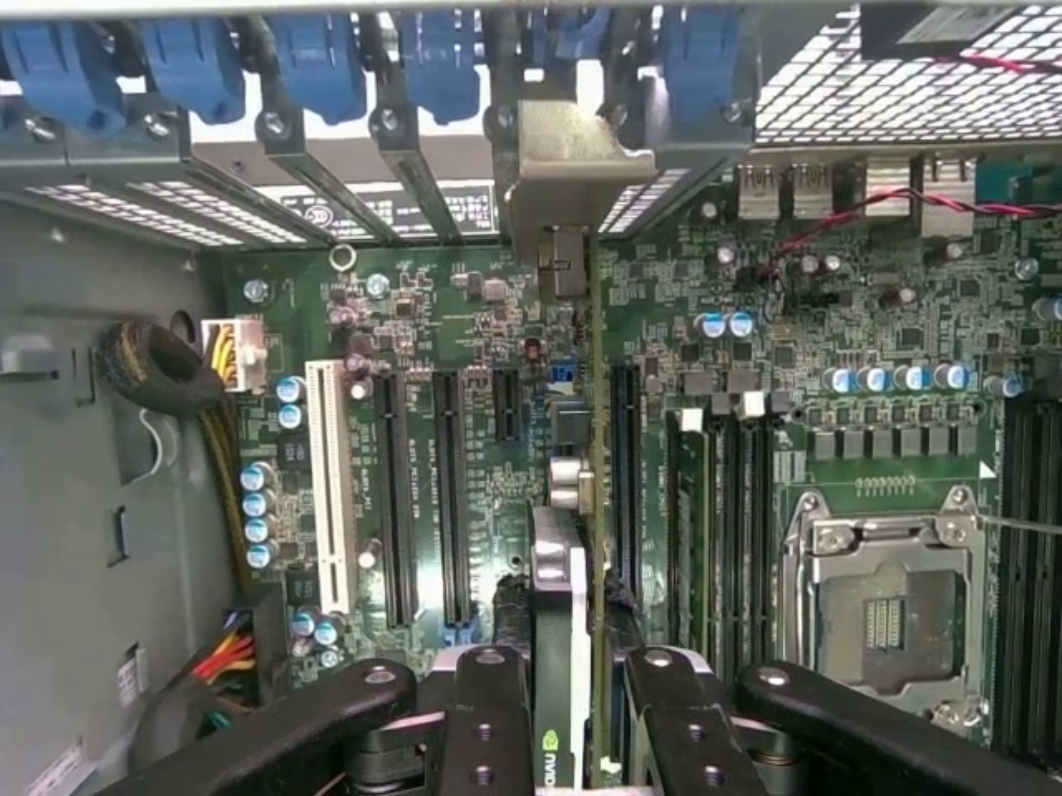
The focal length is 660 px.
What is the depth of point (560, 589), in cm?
13.1
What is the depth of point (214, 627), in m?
0.218
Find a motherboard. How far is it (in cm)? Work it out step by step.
Pixel: (805, 413)
Edges: (253, 475), (1000, 479)
Span in pixels = √((1000 - 253)² + (479 - 475)²) = 747 px
Physical span ≈ 26.7 cm
Distance = focal length · physical span / span in pixels = 660 · 26.7 / 747 = 23.6 cm
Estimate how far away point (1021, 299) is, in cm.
23.1
